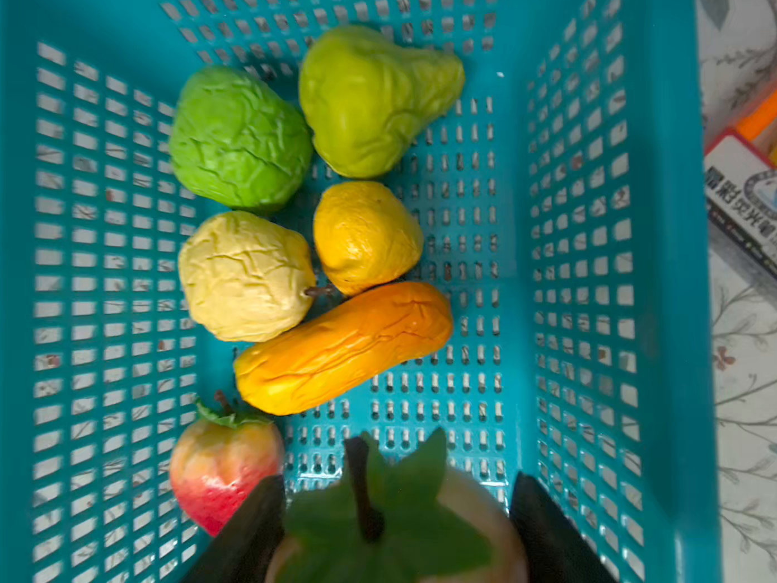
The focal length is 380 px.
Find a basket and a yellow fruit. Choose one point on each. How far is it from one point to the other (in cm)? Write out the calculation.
Basket: pixel (548, 183), depth ~ 19.0 cm
Yellow fruit: pixel (369, 237), depth ~ 17.8 cm
Offset in the image plane ~ 9.3 cm
Depth offset = 19.0 - 17.8 = 1.2 cm
Distance = sqrt(offset in the image plane**2 + depth offset**2) = sqrt(9.3**2 + 1.2**2) = 9.4 cm
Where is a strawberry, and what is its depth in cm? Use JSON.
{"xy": [231, 449], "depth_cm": 19.2}
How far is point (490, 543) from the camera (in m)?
0.072
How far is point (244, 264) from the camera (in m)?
0.174
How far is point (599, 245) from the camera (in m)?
0.145
